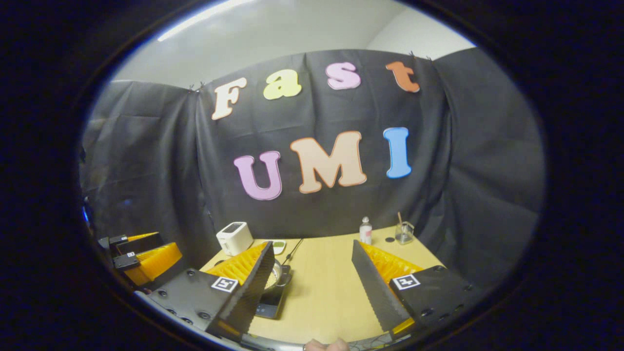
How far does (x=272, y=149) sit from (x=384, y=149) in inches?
25.14

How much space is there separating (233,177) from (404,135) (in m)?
1.090

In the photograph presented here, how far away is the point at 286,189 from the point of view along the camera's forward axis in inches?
34.84

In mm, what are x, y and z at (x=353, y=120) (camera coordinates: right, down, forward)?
(227, -374, 807)

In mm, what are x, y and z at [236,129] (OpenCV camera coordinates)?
(-475, -352, 853)

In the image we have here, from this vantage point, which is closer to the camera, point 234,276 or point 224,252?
point 234,276

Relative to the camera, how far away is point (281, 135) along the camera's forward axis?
0.845m

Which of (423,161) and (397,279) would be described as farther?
(423,161)

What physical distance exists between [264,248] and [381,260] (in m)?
0.101

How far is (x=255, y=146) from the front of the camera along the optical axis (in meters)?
0.860

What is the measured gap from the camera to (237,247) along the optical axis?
70.3cm

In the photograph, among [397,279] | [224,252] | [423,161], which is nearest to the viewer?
[397,279]

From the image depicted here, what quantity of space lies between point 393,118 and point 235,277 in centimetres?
100.6

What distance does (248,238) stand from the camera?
838mm

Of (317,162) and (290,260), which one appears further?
(317,162)

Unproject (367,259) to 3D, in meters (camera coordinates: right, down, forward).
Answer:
(0.042, 0.070, 0.102)

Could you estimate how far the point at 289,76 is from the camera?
783mm

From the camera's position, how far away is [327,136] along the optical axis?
0.831 m

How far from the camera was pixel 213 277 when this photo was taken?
6.3 centimetres

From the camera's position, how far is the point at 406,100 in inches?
29.44

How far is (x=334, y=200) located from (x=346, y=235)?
0.278 meters

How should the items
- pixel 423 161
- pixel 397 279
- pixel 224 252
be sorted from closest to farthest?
pixel 397 279, pixel 224 252, pixel 423 161

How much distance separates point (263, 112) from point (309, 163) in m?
0.449
